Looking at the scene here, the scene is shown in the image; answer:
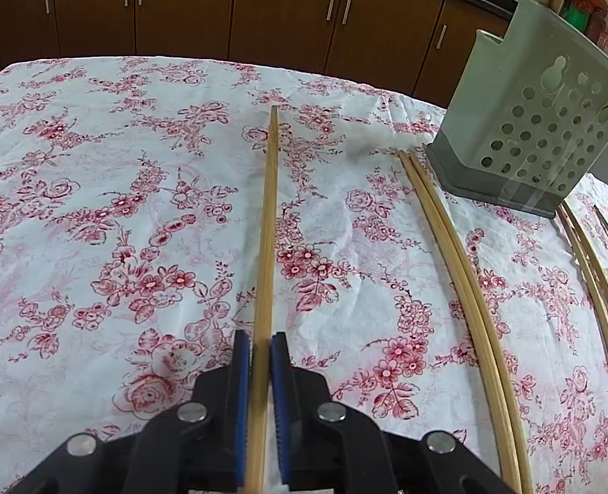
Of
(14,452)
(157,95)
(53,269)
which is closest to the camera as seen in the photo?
(14,452)

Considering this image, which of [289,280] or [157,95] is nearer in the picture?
[289,280]

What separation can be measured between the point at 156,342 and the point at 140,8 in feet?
4.596

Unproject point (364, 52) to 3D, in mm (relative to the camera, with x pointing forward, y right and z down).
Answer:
(1203, 249, -736)

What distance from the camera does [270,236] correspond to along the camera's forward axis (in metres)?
0.162

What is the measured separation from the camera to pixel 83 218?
147 millimetres

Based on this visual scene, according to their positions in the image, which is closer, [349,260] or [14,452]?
[14,452]

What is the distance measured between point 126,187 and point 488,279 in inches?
7.97

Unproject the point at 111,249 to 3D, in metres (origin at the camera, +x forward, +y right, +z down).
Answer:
(0.140, -0.084, 0.000)

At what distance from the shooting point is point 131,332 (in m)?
0.119

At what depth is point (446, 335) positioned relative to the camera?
0.151m

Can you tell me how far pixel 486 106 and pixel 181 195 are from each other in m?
0.185

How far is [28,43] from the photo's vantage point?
3.289 ft

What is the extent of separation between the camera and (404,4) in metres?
1.047

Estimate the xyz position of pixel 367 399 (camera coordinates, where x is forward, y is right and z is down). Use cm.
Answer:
(12.4, 2.5, 5.7)

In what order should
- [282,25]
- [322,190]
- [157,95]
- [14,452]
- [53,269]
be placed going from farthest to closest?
[282,25] > [157,95] > [322,190] > [53,269] > [14,452]

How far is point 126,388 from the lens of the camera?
0.344ft

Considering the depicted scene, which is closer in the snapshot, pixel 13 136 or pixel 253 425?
pixel 253 425

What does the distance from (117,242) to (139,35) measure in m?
1.370

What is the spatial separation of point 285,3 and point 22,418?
134.6 cm

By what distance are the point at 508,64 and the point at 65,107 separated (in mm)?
298

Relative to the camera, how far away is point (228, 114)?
231 millimetres

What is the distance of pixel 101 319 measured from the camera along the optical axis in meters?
0.118
